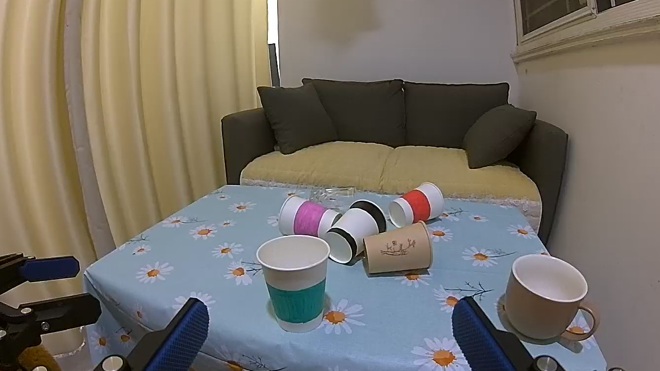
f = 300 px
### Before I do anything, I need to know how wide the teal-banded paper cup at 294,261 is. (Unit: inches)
About 2.4 inches.

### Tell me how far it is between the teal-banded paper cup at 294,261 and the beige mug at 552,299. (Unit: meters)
About 0.269 meters, straight-line.

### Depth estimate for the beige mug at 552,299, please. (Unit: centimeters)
That's 23.2 centimeters.

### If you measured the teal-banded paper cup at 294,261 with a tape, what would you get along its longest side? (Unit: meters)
Best guess, 0.106 meters.

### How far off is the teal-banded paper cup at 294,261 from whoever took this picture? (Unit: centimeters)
Close to 30.6 centimeters.

